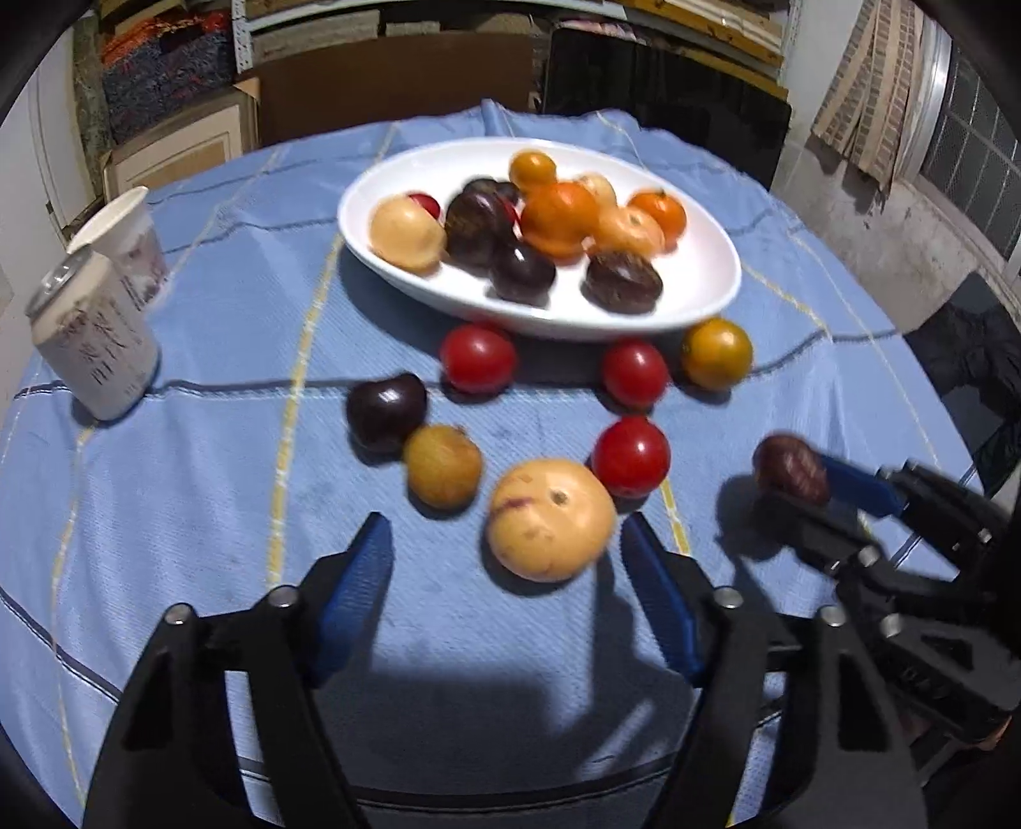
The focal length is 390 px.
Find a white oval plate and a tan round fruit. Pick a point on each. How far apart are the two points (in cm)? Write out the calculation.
White oval plate: pixel (700, 275), depth ≈ 21.9 cm
Tan round fruit: pixel (551, 522), depth ≈ 10.7 cm
Difference across the image ≈ 16.7 cm
Depth difference = 21.9 - 10.7 = 11.2 cm
Total distance = √(difference across the image² + depth difference²) = √(16.7² + 11.2²) = 20.1 cm
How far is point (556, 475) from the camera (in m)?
0.12
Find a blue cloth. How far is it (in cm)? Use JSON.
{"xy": [480, 686], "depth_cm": 10.6}
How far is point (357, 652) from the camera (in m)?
0.11
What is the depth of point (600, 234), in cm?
20.7
